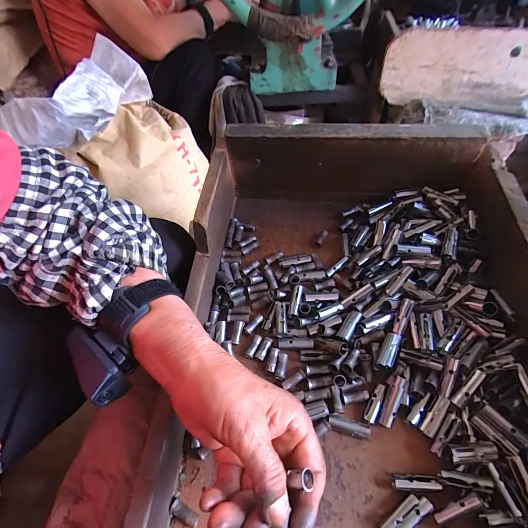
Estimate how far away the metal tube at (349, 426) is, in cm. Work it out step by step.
Edges: (326, 419), (371, 434)
Actual size: about 4.2 cm
Apparent size = sqrt((371 - 326)^2 + (434 - 419)^2) = 47 px
Focal length: about 310 px
Depth = focal length * actual size / apparent size = 310 * 4.2 / 47 = 27.7 cm
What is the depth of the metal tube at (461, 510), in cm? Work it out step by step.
Edges: (434, 520), (481, 499)
Actual size: about 3.9 cm
Apparent size = sqrt((481 - 434)^2 + (520 - 499)^2) = 51 px
Depth = focal length * actual size / apparent size = 310 * 3.9 / 51 = 23.7 cm
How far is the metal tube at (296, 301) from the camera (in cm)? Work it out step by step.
Edges: (298, 284), (292, 317)
Actual size: about 3.7 cm
Apparent size = sqrt((298 - 292)^2 + (317 - 284)^2) = 34 px
Depth = focal length * actual size / apparent size = 310 * 3.7 / 34 = 33.7 cm
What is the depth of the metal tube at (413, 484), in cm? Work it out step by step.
Edges: (390, 483), (441, 483)
Actual size: about 4.1 cm
Apparent size = 441 - 390 = 51 px
Depth = focal length * actual size / apparent size = 310 * 4.1 / 51 = 24.9 cm
